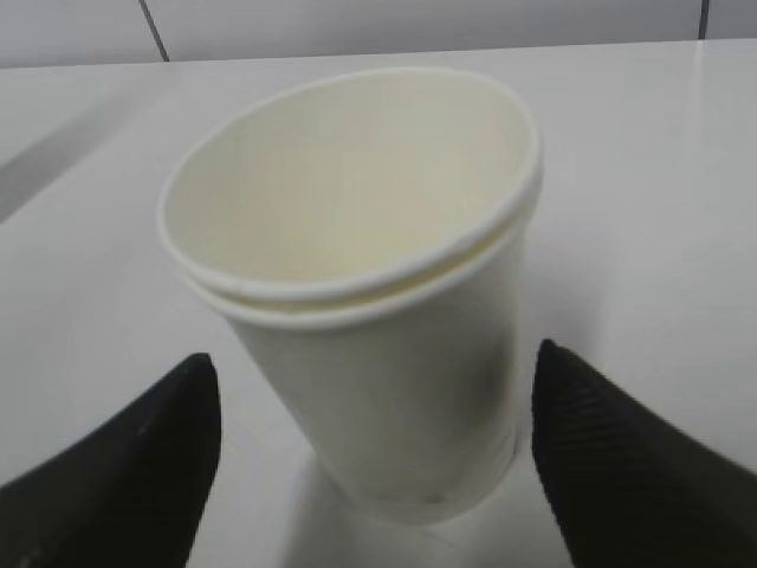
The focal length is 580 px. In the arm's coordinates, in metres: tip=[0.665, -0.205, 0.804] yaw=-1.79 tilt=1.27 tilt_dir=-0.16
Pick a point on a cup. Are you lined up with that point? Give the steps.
Cup: at (350, 218)
Where the gripper would land if lowered vertically: (407, 489)
Gap right in the image ≈ -0.003 m
Gap up in the image ≈ 0.043 m
Image right, in the arm's axes = (cos(yaw), sin(yaw)) = (cos(-1.79), sin(-1.79)) = (-0.217, -0.976)
Image up, in the arm's axes = (-sin(yaw), cos(yaw)) = (0.976, -0.217)
Move = gap right · image right + gap up · image up = -0.003 · (-0.217, -0.976) + 0.043 · (0.976, -0.217) = (0.043, -0.006) m
New position = tip + move = (0.665, -0.205) + (0.043, -0.006) = (0.708, -0.211) m
Length of the move = √(0.043² + (-0.006)²) = 0.043 m
Lined up (within 0.02 m)? 0.043 ≥ 0.02, so no
